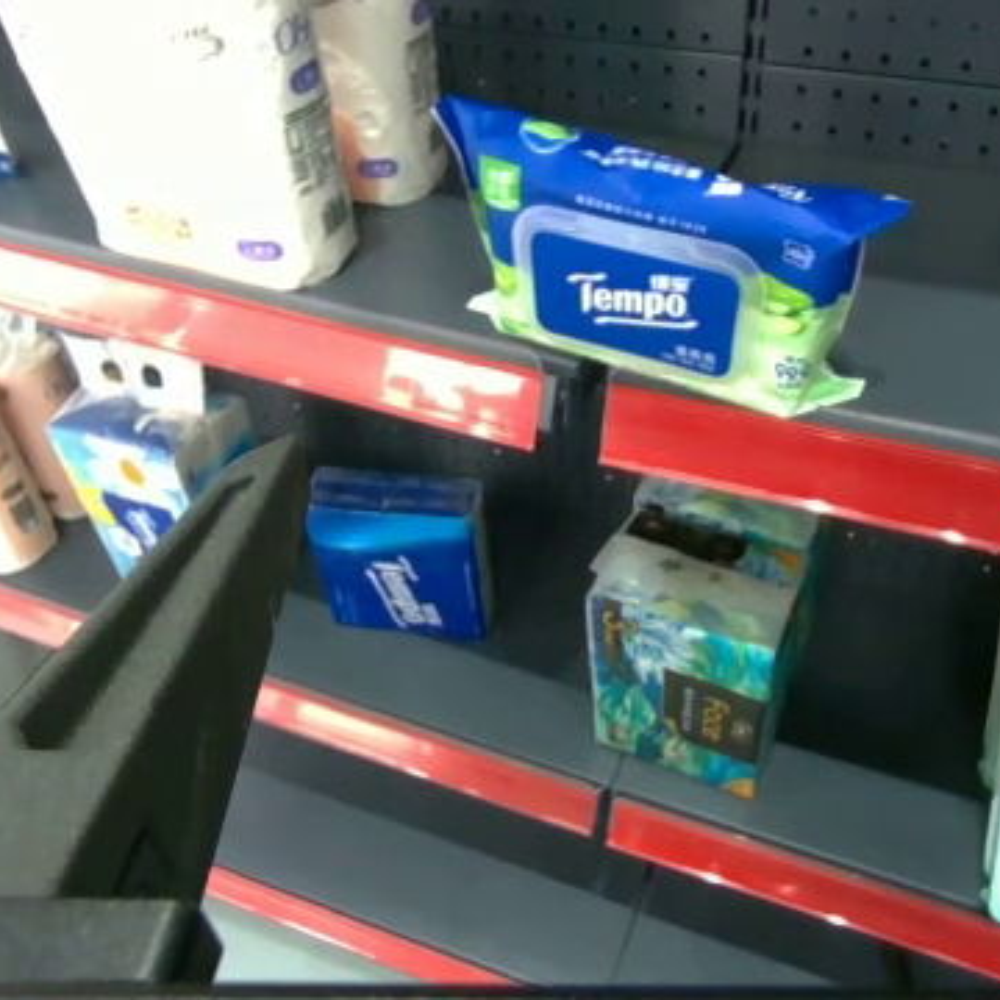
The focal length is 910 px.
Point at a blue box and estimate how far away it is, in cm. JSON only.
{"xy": [395, 526], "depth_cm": 66.6}
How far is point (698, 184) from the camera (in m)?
0.343
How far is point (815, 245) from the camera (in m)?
0.334
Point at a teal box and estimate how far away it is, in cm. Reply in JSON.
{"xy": [143, 456], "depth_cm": 64.4}
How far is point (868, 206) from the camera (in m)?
0.337
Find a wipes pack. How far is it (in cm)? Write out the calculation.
Pixel: (673, 268)
Endpoints: (478, 224), (848, 309)
Size in the image = √((848 - 478)² + (309 - 224)²) = 380 px
Real size ≈ 15.8 cm
Distance = focal length × real size / size in the image = 910 × 15.8 / 380 = 37.8 cm
